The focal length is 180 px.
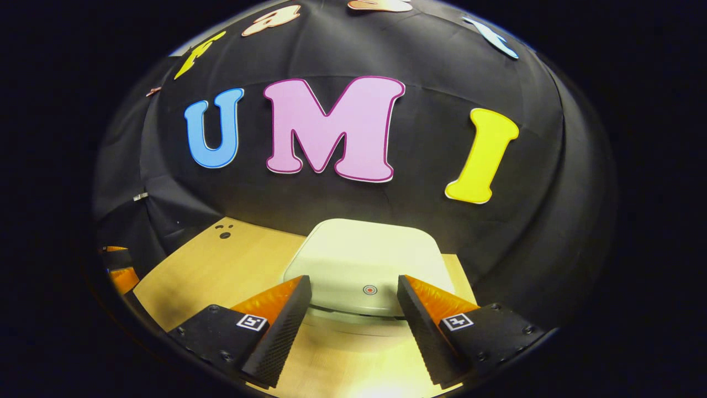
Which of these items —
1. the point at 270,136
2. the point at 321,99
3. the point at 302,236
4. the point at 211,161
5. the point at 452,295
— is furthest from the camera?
the point at 302,236

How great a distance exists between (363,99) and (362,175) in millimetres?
213

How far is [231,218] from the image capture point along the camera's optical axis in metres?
0.735

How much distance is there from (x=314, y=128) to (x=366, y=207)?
0.914ft

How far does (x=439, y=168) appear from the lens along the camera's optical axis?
1.293 feet

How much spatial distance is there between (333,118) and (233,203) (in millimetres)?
554

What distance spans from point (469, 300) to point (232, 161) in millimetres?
927

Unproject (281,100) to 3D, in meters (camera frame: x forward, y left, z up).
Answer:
(0.341, 0.182, 0.295)

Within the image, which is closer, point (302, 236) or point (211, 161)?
point (211, 161)

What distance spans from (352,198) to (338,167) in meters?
0.111

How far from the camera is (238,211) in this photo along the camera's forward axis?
64.2cm

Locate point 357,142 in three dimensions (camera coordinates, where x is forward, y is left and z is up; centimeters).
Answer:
(39.0, -0.6, 16.4)

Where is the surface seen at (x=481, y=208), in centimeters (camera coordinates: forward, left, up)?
(43.8, -38.5, -1.2)

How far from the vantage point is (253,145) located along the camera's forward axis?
1.391ft

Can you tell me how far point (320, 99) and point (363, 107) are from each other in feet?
0.341

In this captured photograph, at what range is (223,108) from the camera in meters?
0.336

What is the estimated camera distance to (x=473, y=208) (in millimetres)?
443

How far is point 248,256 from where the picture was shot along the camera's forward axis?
53.5cm

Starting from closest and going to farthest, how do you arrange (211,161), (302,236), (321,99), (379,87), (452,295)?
1. (452,295)
2. (379,87)
3. (321,99)
4. (211,161)
5. (302,236)

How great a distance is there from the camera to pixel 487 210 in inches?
17.21

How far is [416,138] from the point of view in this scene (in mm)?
362

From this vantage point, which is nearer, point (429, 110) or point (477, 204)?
point (429, 110)

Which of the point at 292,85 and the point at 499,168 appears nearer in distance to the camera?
the point at 292,85
